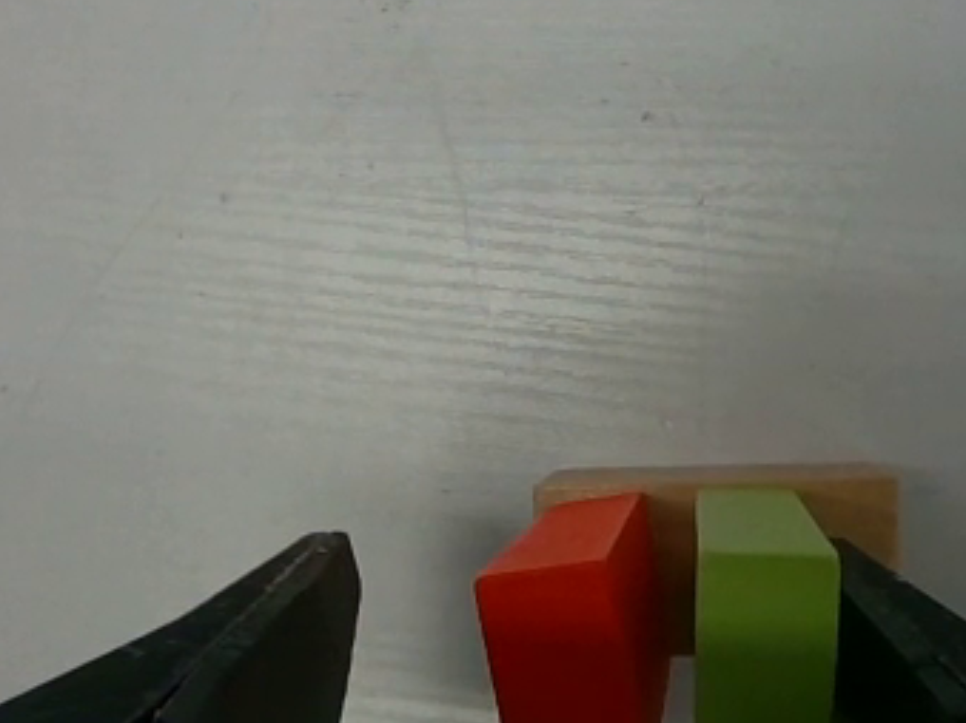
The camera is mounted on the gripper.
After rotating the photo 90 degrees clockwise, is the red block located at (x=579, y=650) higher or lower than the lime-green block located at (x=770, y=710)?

Higher.

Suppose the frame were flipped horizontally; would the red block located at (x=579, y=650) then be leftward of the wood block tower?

No.

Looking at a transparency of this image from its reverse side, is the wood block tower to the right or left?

Left.

